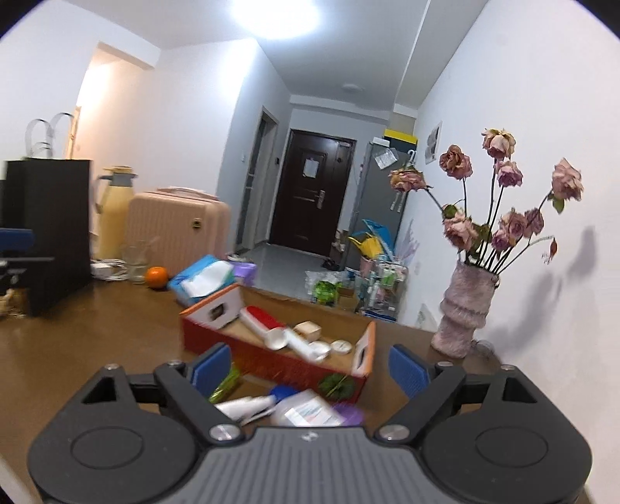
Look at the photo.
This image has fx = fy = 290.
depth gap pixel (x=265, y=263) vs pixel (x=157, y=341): 3.46 meters
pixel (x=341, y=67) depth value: 2.83 meters
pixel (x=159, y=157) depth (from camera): 2.75 meters
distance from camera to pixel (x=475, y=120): 1.23 meters
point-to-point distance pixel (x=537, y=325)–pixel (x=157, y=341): 0.88 meters
